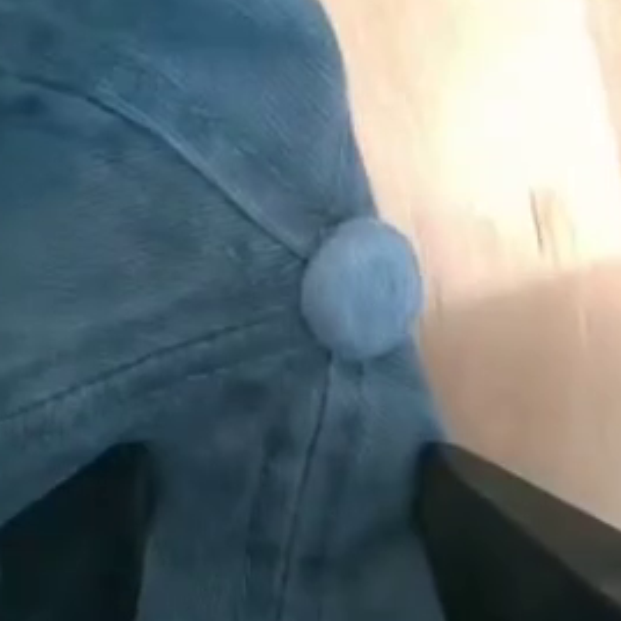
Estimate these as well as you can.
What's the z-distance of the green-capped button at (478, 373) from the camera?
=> No green-capped button in view, so I can't say.
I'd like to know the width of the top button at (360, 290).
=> roughly 0.6 inches
